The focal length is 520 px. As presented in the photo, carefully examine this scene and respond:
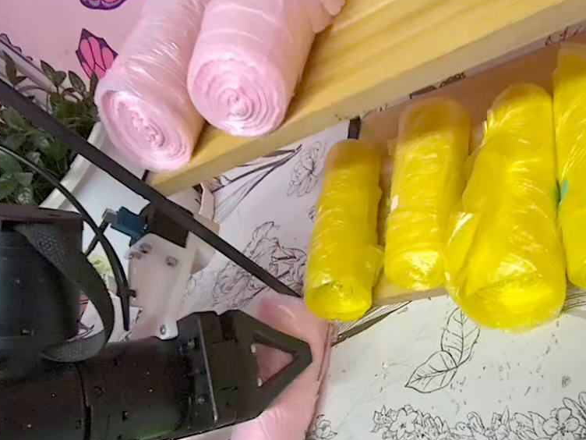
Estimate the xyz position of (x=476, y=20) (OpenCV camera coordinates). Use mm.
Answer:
(74, -74, 209)

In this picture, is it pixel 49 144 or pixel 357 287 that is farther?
pixel 49 144

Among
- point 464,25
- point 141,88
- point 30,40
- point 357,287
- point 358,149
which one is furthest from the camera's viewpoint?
point 30,40

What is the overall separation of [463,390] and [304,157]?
0.337 m

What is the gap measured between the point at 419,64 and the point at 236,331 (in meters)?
0.193

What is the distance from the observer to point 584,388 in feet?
0.864

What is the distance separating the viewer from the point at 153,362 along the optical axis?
32.3 cm

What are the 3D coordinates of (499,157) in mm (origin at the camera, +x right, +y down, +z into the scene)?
(128, -37, 313)

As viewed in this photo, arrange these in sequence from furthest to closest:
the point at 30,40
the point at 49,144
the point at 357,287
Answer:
the point at 30,40, the point at 49,144, the point at 357,287

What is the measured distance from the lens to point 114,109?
30.6cm

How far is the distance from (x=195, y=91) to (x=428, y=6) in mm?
112

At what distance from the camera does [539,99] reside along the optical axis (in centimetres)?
32.5

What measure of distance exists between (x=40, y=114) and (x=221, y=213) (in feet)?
1.144

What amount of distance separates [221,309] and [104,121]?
0.275 metres

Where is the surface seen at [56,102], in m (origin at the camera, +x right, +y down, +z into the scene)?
(-0.227, -0.105, 0.628)

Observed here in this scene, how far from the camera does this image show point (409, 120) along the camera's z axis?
0.409 meters

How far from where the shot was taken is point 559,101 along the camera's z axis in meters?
0.315

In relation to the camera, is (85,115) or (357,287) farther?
(85,115)

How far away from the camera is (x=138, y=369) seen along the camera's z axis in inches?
12.44

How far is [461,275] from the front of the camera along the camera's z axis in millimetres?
294

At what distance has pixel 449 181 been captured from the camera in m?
0.358

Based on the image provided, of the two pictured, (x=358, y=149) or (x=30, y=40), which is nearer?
(x=358, y=149)

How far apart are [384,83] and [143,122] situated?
135mm
